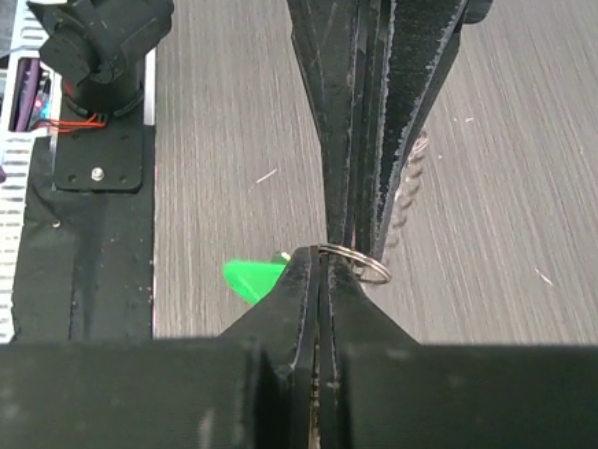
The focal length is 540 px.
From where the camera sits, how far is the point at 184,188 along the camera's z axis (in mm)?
485

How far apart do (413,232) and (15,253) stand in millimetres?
343

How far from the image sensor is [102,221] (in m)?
0.457

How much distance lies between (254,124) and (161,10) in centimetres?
14.9

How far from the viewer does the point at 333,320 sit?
0.301 ft

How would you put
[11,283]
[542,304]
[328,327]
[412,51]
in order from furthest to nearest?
1. [542,304]
2. [11,283]
3. [412,51]
4. [328,327]

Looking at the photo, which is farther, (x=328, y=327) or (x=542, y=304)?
(x=542, y=304)

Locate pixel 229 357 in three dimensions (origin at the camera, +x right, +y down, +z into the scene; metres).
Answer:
(-0.005, 0.009, 0.036)

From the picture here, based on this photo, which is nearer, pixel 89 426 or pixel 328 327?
pixel 89 426

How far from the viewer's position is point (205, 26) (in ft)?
1.823

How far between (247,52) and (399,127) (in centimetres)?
46.4

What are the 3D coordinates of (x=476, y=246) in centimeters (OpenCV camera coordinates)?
(17.6, 2.2, 52.4)

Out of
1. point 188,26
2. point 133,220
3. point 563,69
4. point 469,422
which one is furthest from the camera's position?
point 563,69

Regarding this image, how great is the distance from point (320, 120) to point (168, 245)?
1.174 feet

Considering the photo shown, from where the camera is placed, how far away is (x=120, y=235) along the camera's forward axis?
45.6 centimetres

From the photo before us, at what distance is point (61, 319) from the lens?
16.61 inches

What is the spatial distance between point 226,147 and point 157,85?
0.092m

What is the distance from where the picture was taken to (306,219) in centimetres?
49.8

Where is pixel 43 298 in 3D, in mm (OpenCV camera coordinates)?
(-195, 56, 425)

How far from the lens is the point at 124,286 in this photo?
1.450 ft

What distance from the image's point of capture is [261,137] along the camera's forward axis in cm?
51.9

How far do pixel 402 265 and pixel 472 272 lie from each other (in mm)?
72

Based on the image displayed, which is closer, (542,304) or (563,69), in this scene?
(542,304)
